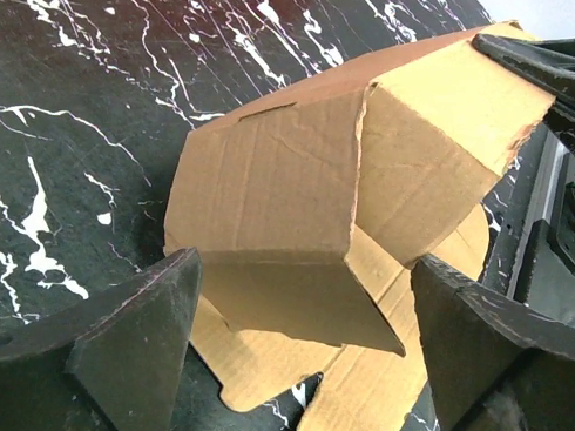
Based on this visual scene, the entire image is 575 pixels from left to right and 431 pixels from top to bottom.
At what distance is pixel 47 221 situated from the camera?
18.7 centimetres

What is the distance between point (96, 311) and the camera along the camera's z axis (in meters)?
0.09

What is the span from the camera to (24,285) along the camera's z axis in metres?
0.17

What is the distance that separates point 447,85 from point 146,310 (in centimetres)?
12.4

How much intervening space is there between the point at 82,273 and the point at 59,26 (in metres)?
0.13

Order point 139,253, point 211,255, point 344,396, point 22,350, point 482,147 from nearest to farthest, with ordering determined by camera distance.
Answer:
point 22,350 < point 482,147 < point 211,255 < point 139,253 < point 344,396

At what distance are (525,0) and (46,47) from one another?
2.192ft

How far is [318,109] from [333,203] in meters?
0.03

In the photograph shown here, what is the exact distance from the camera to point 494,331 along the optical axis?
8.3 centimetres

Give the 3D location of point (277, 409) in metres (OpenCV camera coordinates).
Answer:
(-0.004, 0.086, 0.205)

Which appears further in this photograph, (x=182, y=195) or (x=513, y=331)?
(x=182, y=195)

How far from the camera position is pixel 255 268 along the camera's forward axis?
0.15m

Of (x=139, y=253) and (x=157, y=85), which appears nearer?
(x=139, y=253)

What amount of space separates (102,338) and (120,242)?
0.402ft

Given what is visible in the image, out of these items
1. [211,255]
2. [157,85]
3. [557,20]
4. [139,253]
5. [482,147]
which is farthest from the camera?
[557,20]

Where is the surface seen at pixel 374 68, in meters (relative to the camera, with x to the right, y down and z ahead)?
(0.031, -0.052, 0.160)

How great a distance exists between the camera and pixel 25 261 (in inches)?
6.93

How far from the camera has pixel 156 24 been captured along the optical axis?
26.6 cm

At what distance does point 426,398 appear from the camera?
0.840 feet

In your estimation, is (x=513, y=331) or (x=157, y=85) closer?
(x=513, y=331)

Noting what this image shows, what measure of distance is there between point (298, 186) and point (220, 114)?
138mm

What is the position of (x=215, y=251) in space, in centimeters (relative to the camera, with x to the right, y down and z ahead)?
(-2.4, 1.2, 15.7)

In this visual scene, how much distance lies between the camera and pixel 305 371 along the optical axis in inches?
8.65
